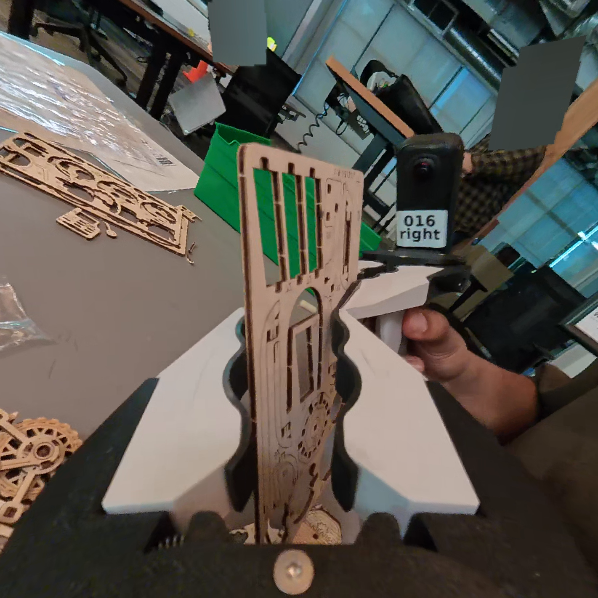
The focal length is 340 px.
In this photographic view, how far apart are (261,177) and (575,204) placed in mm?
6372

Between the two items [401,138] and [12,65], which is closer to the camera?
[12,65]

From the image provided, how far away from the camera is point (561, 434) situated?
0.823 ft

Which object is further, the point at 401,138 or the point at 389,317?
the point at 401,138

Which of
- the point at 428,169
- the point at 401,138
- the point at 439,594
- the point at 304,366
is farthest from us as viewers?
the point at 401,138

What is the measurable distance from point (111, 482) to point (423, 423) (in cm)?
6.8

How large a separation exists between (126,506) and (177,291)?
0.943ft

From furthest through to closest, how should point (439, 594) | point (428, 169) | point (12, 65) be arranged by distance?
point (12, 65) > point (428, 169) > point (439, 594)

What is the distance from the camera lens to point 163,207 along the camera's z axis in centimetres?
42.9

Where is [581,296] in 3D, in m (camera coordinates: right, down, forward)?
(1.473, 0.001, 1.787)

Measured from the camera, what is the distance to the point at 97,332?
238 millimetres

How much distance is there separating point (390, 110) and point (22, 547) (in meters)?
1.753

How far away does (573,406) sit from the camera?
26.8cm

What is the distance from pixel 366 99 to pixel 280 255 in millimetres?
1685

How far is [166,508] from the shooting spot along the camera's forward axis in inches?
2.27

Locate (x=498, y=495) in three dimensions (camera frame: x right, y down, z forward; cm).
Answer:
(3.8, 3.8, 6.1)

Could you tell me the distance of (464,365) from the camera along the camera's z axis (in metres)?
0.271

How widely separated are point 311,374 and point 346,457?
76mm

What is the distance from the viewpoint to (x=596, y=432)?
23.2 centimetres

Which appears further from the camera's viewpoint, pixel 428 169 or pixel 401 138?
pixel 401 138

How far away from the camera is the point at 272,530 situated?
13.0cm

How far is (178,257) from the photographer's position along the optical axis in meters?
0.375

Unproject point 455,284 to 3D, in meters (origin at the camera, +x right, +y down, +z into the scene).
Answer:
(0.097, -0.007, 0.212)
